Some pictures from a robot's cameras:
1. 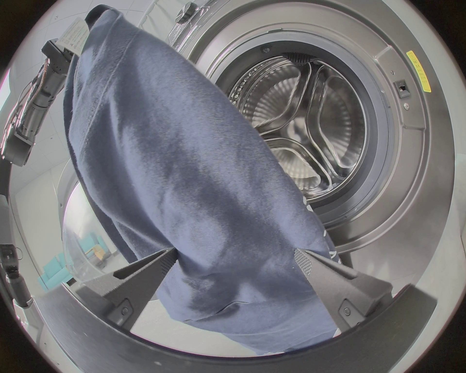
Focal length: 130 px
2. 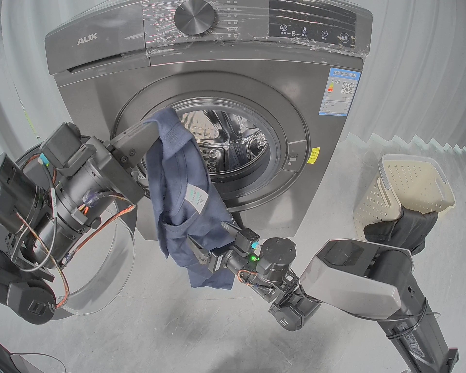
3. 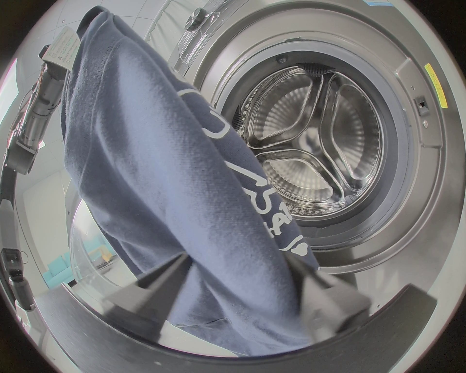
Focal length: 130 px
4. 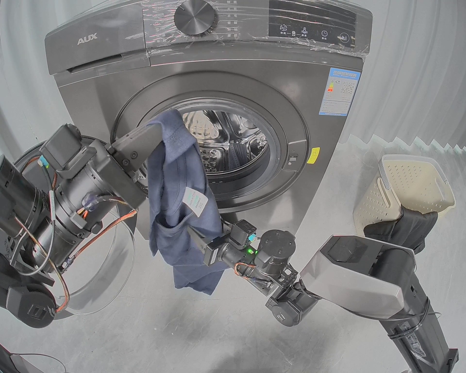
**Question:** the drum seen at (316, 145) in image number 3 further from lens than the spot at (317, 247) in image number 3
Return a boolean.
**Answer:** True

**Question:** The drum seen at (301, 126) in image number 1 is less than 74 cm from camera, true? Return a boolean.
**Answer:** True

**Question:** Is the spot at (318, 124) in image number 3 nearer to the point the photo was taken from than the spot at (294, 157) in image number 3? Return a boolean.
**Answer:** True

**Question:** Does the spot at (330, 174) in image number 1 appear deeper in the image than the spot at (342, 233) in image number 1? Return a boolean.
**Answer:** True

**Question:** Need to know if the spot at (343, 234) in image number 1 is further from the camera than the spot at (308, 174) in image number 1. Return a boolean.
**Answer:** False

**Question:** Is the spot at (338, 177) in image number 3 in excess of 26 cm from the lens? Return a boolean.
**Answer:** True

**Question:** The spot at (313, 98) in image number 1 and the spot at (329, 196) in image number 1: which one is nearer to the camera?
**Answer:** I'd say the spot at (329, 196) in image number 1.

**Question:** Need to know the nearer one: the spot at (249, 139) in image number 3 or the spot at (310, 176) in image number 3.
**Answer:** The spot at (310, 176) in image number 3 is closest.

